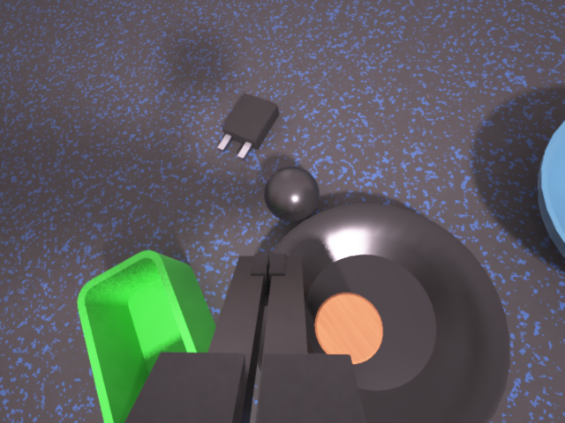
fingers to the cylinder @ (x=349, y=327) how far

4.9 cm

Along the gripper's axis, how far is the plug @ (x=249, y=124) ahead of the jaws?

15.1 cm

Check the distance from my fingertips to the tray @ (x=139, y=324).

14.9 cm

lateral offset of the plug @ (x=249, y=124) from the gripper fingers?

left 2.9 cm

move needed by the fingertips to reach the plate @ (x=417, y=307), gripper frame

right 9.7 cm, down 5.9 cm, forward 4.6 cm

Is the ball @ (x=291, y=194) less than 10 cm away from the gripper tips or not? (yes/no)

yes

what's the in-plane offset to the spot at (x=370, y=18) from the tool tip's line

right 9.2 cm, up 15.5 cm

